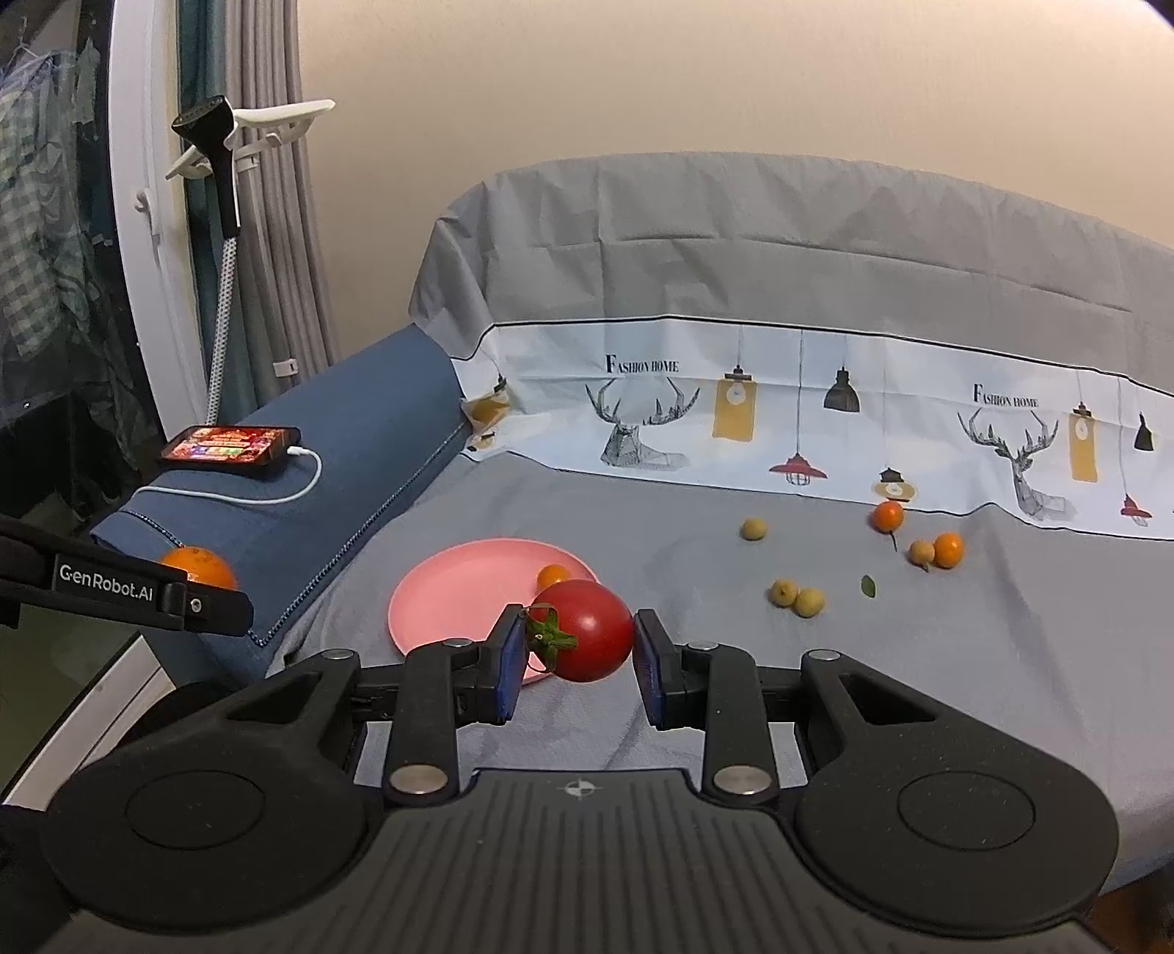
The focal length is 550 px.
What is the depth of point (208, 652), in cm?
36.3
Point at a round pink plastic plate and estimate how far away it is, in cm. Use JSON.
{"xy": [454, 594], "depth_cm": 53.1}
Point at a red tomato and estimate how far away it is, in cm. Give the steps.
Location: (588, 614)
Opposite edges: (555, 584), (611, 672)
Span in pixels = sqrt((611 - 555)**2 + (672 - 584)**2) = 104 px
Real span ~ 2.7 cm
Depth = focal length * real span / span in pixels = 550 * 2.7 / 104 = 14.3 cm
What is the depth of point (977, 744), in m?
0.054
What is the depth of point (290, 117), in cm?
64.4
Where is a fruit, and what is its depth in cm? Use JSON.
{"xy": [947, 548], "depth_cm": 51.9}
